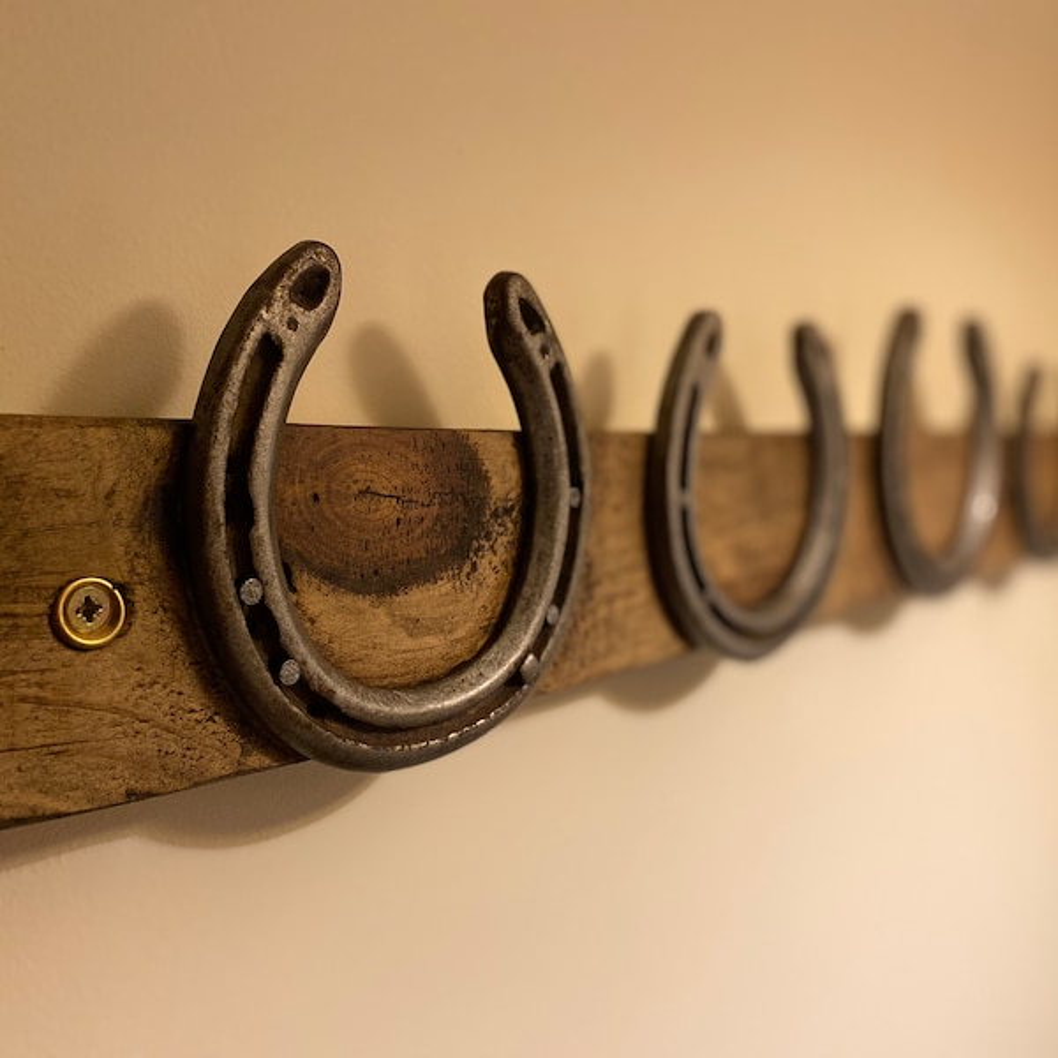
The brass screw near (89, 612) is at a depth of 40 cm.
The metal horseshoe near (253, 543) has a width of 13 cm.
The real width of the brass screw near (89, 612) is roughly 2 cm.
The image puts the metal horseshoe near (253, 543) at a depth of 41 cm.
